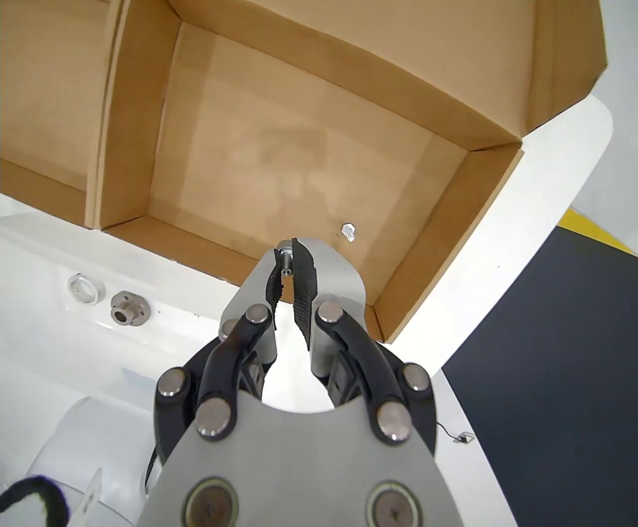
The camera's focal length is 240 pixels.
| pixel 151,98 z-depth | 22.1 centimeters. |
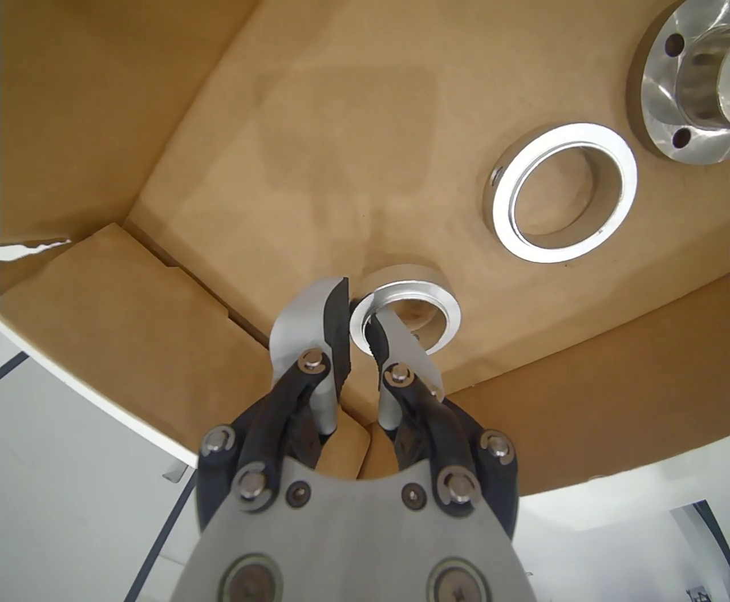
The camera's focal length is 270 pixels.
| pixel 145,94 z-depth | 8.9 centimeters. |
